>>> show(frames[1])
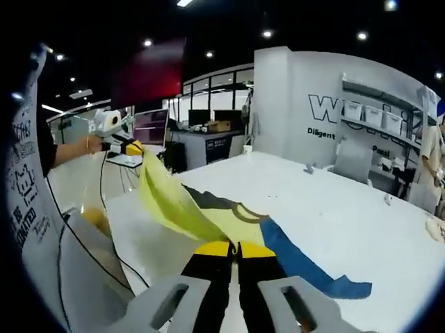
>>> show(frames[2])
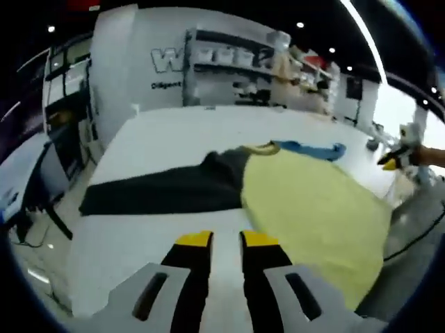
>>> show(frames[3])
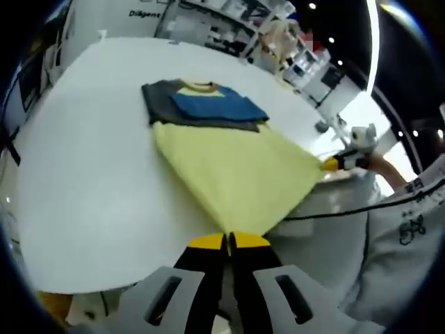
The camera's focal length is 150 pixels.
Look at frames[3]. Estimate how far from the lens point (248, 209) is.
219 mm
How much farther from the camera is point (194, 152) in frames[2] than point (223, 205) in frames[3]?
188 mm
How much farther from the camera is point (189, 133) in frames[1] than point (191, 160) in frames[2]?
2177 mm
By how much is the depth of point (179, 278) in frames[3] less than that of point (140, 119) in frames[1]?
762 mm
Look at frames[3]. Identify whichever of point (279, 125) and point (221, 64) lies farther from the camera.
point (221, 64)
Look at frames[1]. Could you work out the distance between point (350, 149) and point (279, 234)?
1689 mm
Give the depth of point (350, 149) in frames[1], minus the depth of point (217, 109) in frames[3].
970 mm
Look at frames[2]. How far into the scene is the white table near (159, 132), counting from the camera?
525 mm
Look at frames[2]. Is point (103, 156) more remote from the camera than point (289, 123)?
no
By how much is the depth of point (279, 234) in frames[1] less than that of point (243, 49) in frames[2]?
1948 mm
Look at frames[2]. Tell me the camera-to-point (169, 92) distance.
2279 mm
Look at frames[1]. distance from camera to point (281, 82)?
2181 mm
